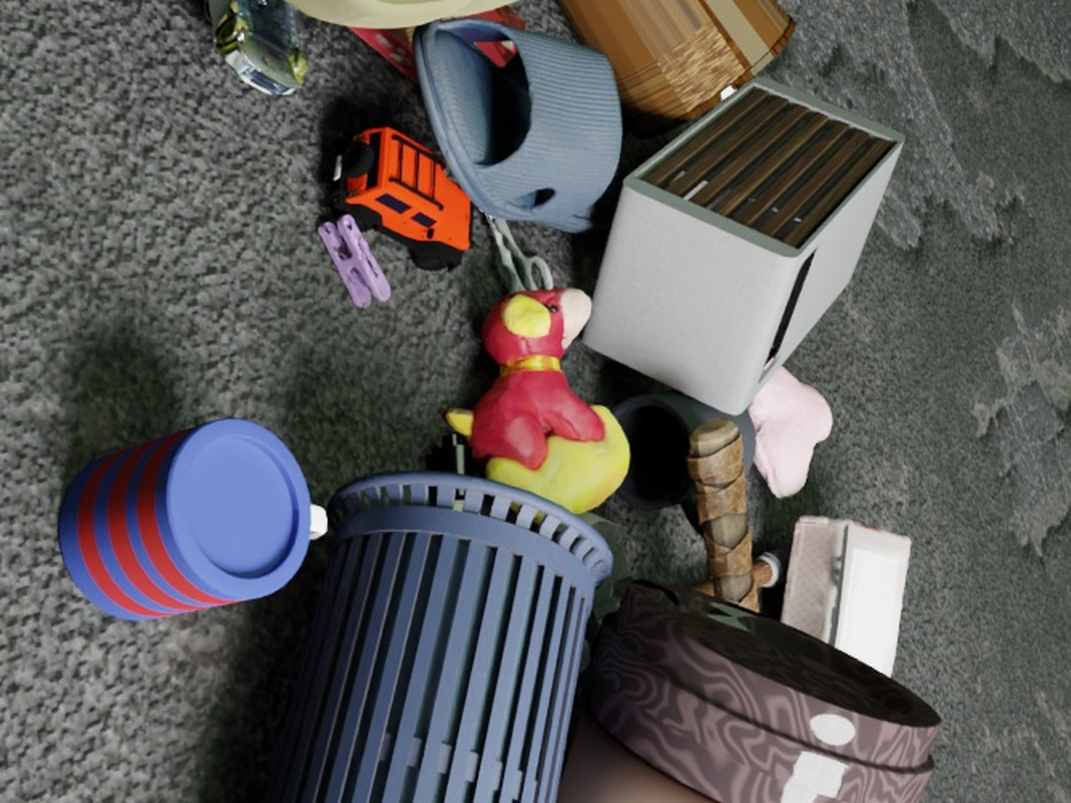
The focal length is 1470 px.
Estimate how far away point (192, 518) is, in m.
0.601
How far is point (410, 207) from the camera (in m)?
0.778
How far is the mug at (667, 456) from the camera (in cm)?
93.1
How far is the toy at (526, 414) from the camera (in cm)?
83.8
